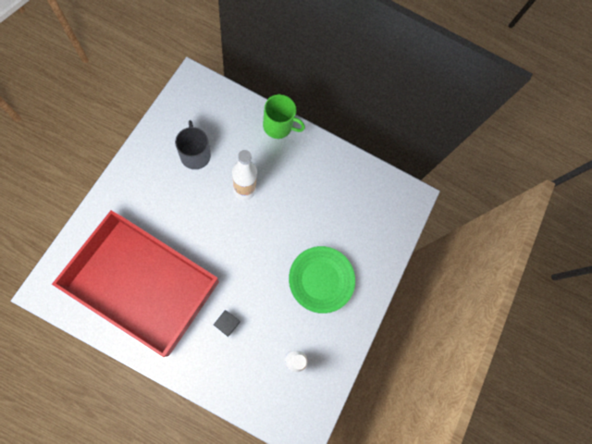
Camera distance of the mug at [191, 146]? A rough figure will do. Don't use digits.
One hundred twenty-three centimetres
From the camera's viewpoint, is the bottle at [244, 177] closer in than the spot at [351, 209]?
Yes
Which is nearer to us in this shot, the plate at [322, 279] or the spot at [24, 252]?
The plate at [322, 279]
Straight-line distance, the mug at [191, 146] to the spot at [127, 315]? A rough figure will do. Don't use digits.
Forty-eight centimetres
